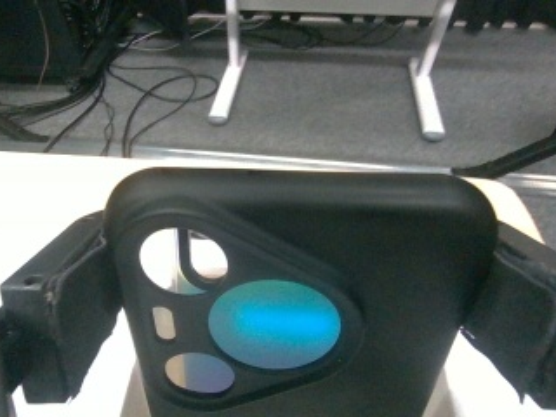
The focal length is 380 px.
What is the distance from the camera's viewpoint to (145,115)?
1389 millimetres

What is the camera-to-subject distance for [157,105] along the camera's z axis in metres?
1.431

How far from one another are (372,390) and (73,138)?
1.455 metres

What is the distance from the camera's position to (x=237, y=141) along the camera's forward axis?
132.1 cm

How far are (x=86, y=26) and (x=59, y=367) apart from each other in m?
1.684

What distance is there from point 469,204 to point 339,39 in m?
1.903

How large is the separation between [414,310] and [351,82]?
5.252ft

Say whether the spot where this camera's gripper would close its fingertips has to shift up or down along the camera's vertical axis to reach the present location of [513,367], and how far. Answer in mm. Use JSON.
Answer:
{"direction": "down", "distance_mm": 24}

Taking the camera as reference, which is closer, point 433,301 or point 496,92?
point 433,301

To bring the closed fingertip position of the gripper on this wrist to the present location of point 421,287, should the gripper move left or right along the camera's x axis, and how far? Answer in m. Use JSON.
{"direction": "right", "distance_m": 0.031}

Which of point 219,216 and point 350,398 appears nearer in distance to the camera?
point 219,216

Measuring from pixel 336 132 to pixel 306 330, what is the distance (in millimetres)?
1333

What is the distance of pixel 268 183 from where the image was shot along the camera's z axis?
7.4 cm

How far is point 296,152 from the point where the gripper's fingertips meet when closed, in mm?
1204

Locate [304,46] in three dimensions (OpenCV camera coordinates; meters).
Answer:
(0.120, -0.746, 1.745)

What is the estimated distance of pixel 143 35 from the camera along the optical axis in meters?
1.765

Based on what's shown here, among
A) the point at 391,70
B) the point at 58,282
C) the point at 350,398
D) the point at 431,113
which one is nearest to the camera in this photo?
the point at 58,282

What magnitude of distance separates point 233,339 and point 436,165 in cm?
131.9

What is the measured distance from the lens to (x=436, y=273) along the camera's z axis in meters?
0.079

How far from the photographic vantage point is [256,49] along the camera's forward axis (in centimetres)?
171.2

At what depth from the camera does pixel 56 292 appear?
63 millimetres

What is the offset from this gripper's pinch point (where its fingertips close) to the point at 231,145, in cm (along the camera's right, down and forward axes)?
(-16.1, -22.8, 119.9)

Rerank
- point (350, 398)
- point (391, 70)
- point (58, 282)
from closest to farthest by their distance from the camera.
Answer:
point (58, 282) → point (350, 398) → point (391, 70)

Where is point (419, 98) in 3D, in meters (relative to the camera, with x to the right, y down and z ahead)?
(0.518, -0.408, 1.440)

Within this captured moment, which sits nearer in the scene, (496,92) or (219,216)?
(219,216)

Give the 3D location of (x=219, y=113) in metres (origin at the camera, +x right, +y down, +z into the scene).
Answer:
(-0.212, -0.342, 1.351)

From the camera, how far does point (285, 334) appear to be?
0.279ft
